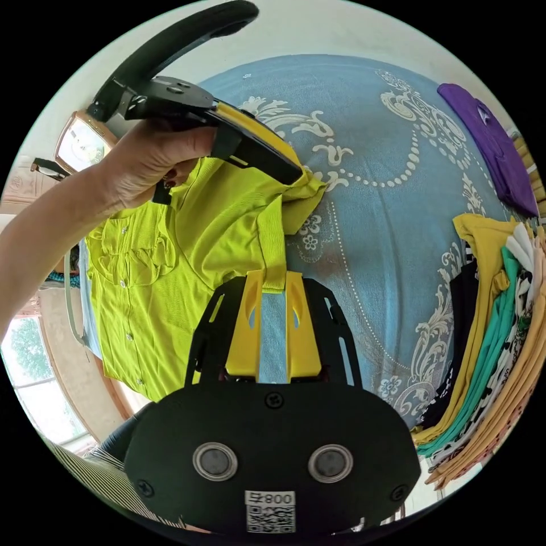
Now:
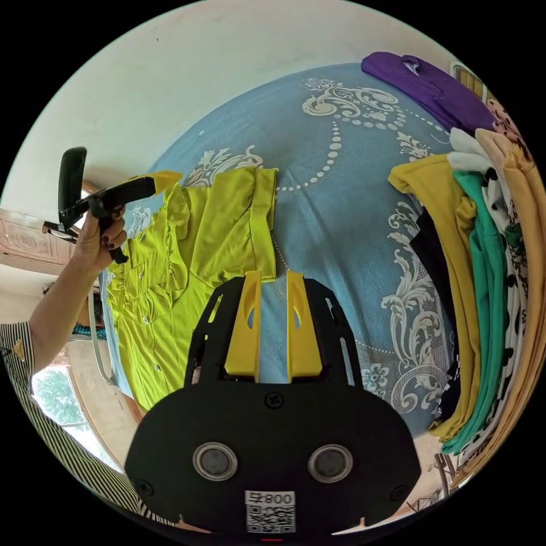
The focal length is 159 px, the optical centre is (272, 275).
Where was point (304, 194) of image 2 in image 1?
[379, 195]
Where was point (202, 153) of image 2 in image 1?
[246, 97]
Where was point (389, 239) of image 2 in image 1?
[438, 273]
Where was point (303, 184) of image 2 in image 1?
[379, 183]
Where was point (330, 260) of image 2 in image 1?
[390, 277]
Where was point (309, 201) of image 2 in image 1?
[383, 205]
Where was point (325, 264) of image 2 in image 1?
[385, 279]
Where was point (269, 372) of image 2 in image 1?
hidden
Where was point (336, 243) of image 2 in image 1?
[399, 261]
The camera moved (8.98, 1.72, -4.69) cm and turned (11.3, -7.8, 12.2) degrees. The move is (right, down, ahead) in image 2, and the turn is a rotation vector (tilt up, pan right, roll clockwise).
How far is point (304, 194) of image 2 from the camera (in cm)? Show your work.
Same point in image 1: (379, 195)
Lens distortion: too large to triangulate
Estimated depth ≈ 20.6 cm
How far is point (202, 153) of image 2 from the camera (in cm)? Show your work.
Same point in image 1: (246, 97)
Lens distortion: too large to triangulate
Estimated depth ≈ 31.7 cm
